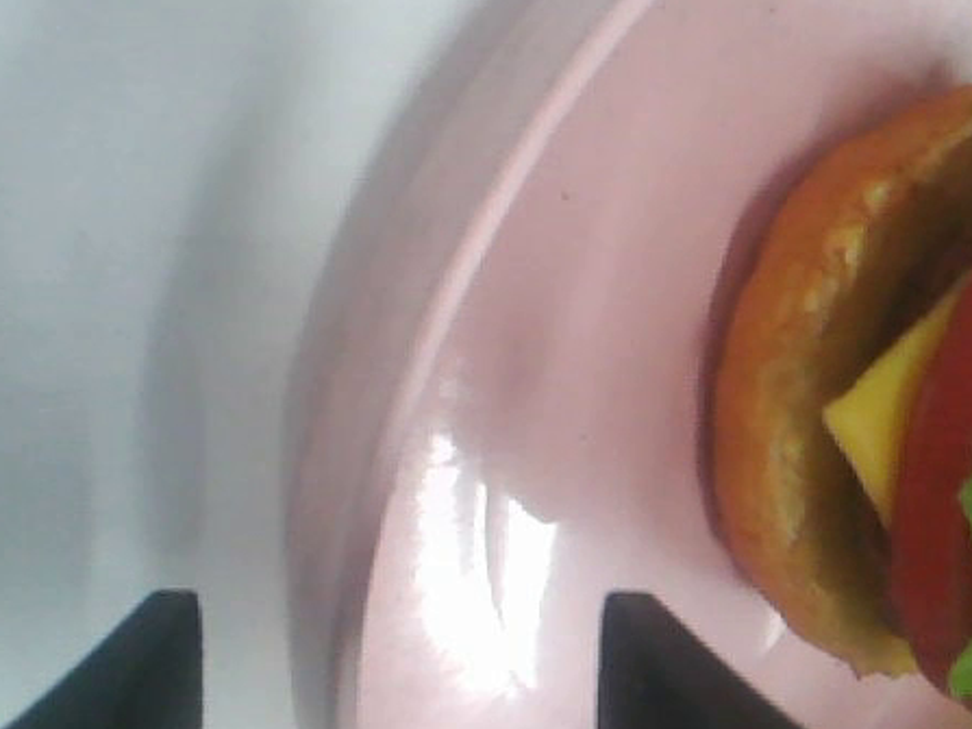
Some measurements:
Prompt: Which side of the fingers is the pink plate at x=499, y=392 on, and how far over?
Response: Best guess: 1.5 cm to the right.

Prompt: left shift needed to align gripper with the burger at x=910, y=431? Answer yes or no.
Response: no

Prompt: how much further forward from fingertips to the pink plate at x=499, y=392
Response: Approx. 5.4 cm.

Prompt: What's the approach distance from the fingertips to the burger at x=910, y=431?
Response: 4.0 cm more.

